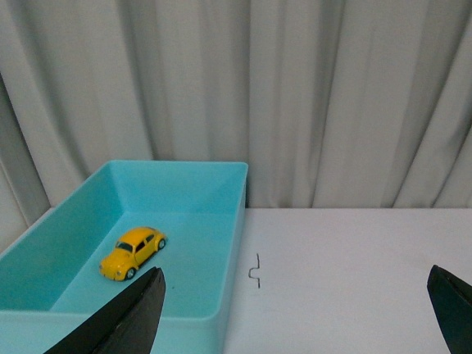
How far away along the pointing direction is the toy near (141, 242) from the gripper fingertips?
Around 28.6 centimetres.

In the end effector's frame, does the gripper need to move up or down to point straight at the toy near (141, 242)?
Down.

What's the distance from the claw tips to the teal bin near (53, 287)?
Around 41.8 centimetres.

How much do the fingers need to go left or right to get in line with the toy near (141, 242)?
Left by 17.5 centimetres.

